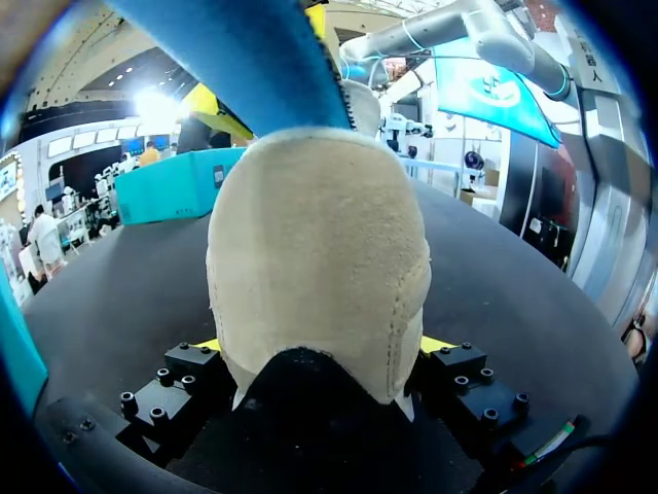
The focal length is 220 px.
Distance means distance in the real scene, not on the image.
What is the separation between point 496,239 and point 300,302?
0.387m

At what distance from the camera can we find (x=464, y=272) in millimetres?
210

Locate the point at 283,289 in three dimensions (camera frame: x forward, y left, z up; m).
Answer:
(0.053, 0.011, -0.009)

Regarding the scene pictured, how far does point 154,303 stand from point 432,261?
304 millimetres

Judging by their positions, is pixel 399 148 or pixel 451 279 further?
pixel 399 148

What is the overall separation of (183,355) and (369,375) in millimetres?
66

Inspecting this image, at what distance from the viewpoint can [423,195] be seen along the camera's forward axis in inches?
22.06

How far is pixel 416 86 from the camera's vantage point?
385.3 cm

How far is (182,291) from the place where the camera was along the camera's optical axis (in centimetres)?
18.2

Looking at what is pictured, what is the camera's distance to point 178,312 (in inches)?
6.12

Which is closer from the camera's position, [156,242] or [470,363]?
[470,363]

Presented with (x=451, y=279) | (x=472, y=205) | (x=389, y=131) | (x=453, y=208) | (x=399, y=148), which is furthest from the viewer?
(x=399, y=148)

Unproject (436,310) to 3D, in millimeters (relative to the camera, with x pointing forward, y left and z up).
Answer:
(161, -91, -48)

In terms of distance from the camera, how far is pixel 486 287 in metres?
0.182

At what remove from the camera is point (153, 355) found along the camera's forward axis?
11.0 centimetres

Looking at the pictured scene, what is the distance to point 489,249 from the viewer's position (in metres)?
0.258

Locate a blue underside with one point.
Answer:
[257,51]
